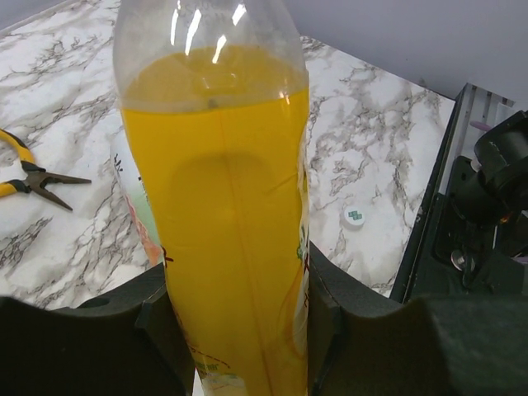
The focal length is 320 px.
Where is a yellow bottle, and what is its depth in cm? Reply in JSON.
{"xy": [215, 115], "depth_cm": 6.1}
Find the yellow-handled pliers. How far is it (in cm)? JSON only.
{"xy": [37, 179], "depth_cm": 37.9}
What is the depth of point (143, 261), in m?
0.35
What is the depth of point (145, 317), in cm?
6.9
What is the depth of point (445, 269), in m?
0.40
